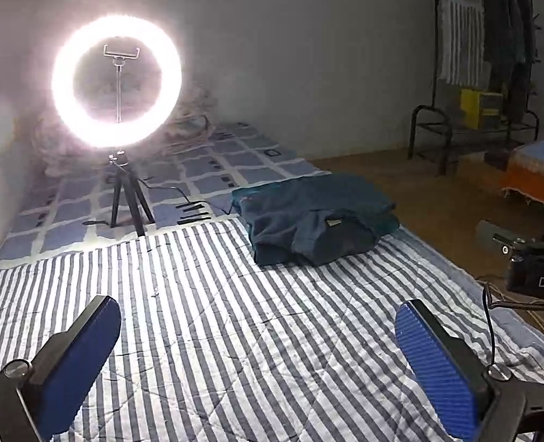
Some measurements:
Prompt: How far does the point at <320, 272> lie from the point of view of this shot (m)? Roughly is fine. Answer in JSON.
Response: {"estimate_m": 0.59}

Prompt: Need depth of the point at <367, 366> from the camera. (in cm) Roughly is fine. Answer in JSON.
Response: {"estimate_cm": 40}

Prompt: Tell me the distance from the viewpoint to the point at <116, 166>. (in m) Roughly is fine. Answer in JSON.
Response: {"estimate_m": 0.64}

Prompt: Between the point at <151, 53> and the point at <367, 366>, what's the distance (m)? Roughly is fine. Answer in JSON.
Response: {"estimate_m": 0.64}

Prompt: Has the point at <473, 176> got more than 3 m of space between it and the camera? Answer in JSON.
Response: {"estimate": false}

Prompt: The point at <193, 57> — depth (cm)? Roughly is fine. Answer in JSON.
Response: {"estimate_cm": 134}

